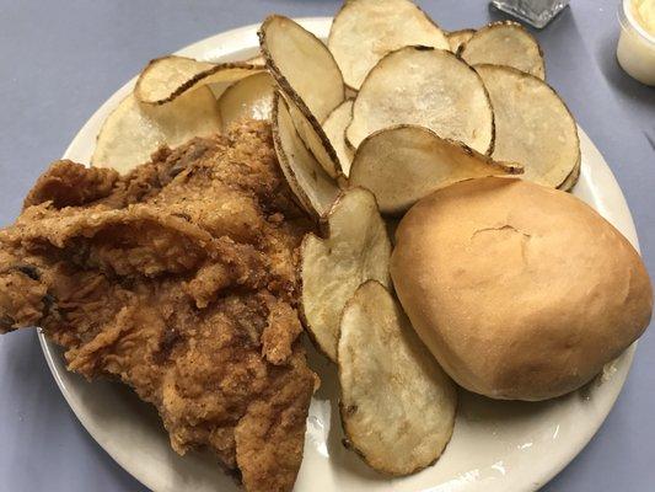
If I'm looking through this camera, how far away is the soft dinner roll at (x=519, y=285) (cm)? No need to be exact. Say it as you would aloud.

thirty-six centimetres

please estimate depth for the thick-cut potato slice at (x=392, y=386)
In cm, please. No need to be exact. Say it as you would aloud.

thirty-seven centimetres

Please tell me the depth of the spot at pixel (x=177, y=300) as seen from the camera. In cm, please. No need to be exact. Say it as you would aloud.

thirty-seven centimetres

Please report the distance between the lens and the spot at pixel (x=450, y=124). In cm, please. No need to be exact. Say it as you would aloud.

forty-one centimetres

What is the depth value of the spot at pixel (x=76, y=389) (cm)? No need to be exact. Say it as you would aloud.

thirty-eight centimetres

Checking: how far is the spot at pixel (x=456, y=108) from my camera right now (cm)? No need to be exact. Say it as you would aloud.

forty-one centimetres

